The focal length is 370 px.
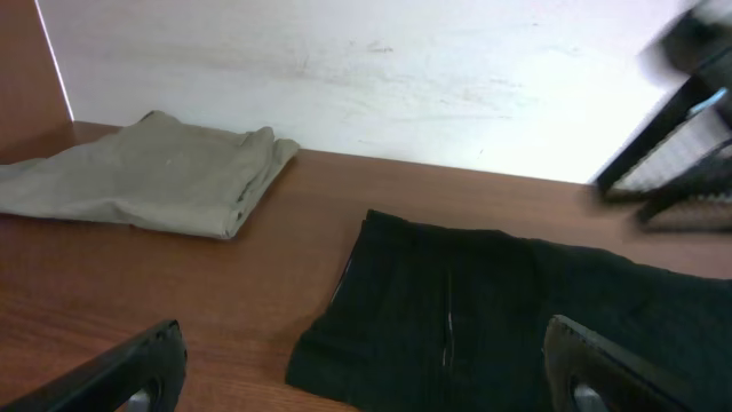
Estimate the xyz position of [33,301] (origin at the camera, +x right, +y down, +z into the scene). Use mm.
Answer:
(-276, 78, 304)

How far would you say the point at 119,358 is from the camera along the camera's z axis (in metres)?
0.07

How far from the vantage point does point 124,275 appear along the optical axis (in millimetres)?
340

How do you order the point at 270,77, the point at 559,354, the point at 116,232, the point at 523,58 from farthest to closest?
the point at 270,77, the point at 523,58, the point at 116,232, the point at 559,354

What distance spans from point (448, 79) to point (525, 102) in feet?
0.40

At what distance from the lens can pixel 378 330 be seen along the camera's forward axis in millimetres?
311

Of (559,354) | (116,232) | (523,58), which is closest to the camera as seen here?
(559,354)

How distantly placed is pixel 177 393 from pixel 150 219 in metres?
0.34

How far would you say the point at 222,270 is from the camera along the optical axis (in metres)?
0.36

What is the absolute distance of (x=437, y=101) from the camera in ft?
1.89

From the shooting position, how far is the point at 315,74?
573mm

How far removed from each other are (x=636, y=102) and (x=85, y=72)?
34.39 inches

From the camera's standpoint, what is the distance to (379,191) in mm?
526

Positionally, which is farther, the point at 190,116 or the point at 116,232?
the point at 190,116

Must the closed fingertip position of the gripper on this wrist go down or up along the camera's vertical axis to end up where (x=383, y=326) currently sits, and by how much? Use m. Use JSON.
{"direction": "down", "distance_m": 0.067}

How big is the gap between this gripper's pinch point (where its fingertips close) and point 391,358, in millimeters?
211

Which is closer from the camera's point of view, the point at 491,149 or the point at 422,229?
the point at 422,229

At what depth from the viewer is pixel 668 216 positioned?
0.24m

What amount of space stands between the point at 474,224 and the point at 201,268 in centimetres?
32.0

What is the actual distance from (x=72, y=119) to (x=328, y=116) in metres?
0.46

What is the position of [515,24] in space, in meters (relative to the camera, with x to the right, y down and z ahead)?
(0.207, -0.255, 0.513)

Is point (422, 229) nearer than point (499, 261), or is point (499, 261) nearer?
point (499, 261)

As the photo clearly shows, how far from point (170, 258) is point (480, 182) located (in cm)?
44.3

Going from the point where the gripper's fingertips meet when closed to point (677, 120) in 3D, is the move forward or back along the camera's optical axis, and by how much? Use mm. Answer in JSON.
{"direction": "forward", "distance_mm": 83}

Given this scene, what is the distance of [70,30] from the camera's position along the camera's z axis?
0.57 metres

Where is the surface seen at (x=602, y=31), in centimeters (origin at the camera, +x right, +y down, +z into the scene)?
(32.5, -24.3, 50.7)

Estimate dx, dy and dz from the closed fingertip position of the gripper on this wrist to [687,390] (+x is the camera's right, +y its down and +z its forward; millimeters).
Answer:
(53, -4, -36)
